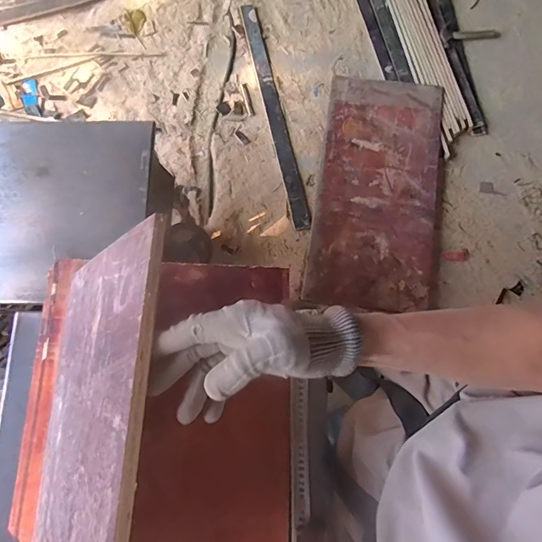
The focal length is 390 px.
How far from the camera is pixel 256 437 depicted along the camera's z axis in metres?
0.70

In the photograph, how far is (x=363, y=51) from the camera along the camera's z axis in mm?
1709

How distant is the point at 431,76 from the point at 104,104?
1.41 meters

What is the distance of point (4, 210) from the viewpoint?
76.5cm

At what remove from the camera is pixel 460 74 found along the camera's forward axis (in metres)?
1.69

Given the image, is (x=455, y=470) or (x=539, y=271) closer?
(x=455, y=470)

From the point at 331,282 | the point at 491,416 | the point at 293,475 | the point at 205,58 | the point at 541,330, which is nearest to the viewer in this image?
the point at 541,330

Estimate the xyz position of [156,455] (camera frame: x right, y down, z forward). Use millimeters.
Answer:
(-196, 312, 681)

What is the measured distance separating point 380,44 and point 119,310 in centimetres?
182.2

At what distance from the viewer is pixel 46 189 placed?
2.547 feet

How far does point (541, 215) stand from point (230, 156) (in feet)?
4.24

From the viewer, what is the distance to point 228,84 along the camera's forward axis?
164.7cm

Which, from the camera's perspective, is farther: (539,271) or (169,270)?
(539,271)

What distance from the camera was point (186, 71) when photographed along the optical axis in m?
1.65

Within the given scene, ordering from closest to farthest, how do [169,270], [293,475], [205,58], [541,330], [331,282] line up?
[541,330] → [293,475] → [169,270] → [331,282] → [205,58]

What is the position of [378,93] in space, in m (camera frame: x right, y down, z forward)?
(0.449, -0.747, 1.615)

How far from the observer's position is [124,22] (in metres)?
1.65

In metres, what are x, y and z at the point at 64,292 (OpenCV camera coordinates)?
(-0.380, 0.038, 0.708)

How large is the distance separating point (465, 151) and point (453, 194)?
0.20 m

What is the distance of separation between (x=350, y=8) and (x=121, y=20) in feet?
3.42

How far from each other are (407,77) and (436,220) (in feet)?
2.20

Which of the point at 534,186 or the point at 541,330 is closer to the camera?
the point at 541,330

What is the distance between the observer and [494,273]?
1556 millimetres
